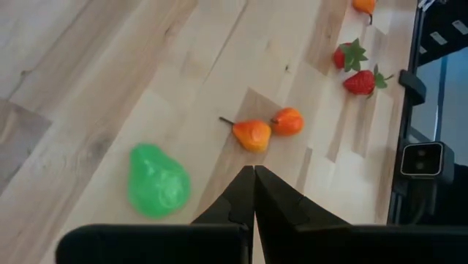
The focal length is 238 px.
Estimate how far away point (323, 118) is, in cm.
28.6
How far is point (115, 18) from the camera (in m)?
0.21
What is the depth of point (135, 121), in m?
0.20
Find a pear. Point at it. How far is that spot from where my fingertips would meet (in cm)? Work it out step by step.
Where the fingertips would meet: pixel (256, 175), depth ≈ 11.0 cm
Pear: pixel (156, 182), depth ≈ 17.8 cm
Ahead = object depth - fingertip depth = 17.8 - 11.0 = 6.8 cm
Right of the fingertips ≈ -6.9 cm
Down from the fingertips ≈ 1.7 cm
Straight-line distance = sqrt(ahead^2 + right^2 + down^2) = sqrt(6.8^2 + (-6.9)^2 + 1.7^2) = 9.8 cm
